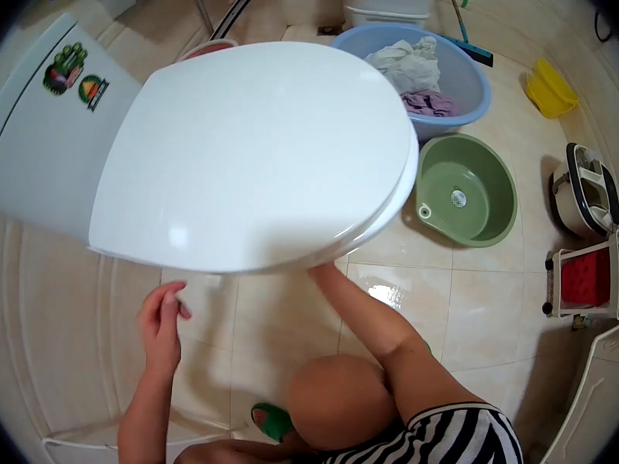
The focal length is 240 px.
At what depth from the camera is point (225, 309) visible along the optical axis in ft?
2.073

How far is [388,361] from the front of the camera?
331mm

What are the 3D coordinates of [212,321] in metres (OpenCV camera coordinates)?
(-0.289, 0.266, 0.633)

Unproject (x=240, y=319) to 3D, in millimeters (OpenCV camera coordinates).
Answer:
(-193, 244, 618)

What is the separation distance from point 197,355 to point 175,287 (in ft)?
1.717

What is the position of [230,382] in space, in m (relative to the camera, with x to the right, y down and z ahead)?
(-0.238, 0.452, 0.583)

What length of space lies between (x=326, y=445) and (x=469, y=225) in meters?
0.654

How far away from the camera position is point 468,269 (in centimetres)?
56.1

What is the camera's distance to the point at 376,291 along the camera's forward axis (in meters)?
0.592

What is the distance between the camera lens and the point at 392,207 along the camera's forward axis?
0.239 metres

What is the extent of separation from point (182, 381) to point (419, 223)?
91.7 cm

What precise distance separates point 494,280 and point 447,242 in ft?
0.630

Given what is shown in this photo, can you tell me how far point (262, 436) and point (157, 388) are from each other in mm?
480

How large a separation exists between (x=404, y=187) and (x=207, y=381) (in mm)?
762

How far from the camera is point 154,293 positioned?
0.244m

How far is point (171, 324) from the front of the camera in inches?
9.36

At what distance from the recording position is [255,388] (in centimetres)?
56.2

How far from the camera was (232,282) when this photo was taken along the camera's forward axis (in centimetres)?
63.9
